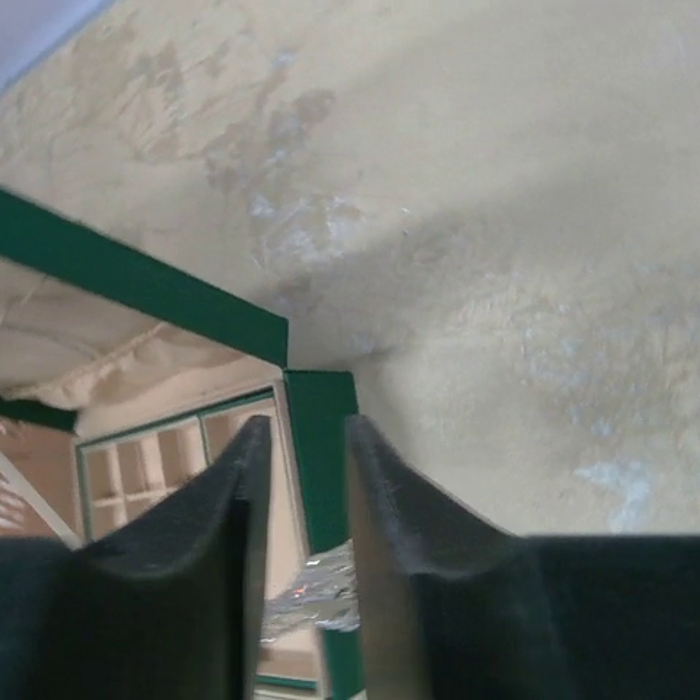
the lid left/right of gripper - Left.
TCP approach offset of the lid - 0.148 m.
